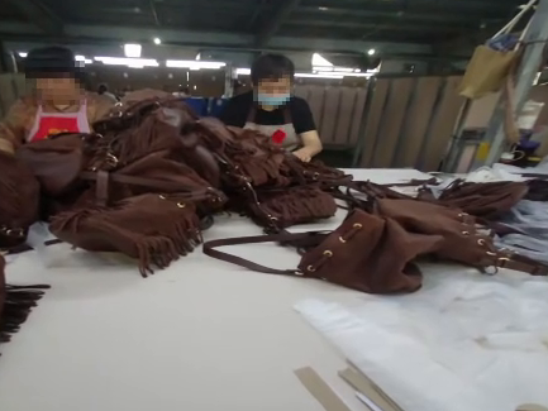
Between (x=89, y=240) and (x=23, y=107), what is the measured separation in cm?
134.2

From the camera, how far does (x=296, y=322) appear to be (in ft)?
1.76

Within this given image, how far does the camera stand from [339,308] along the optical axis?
0.57 m

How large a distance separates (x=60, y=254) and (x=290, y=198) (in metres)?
0.55

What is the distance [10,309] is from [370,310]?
0.52 metres

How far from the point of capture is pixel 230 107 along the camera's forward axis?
187.0 centimetres

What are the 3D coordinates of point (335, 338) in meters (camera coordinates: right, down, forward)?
(0.079, 0.230, 0.503)

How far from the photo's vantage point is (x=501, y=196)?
108.1cm

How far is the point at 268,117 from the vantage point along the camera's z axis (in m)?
1.90

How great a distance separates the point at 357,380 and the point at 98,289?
0.43 metres

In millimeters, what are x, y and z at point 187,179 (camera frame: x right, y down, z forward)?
(-184, -71, 839)

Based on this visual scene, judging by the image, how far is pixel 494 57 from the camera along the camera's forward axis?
1387 millimetres

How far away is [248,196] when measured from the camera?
0.98 metres

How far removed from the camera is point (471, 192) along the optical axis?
117.4 centimetres

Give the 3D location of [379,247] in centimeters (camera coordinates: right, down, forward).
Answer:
(17.9, 9.7, 69.1)

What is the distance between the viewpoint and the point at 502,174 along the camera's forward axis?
140.8cm
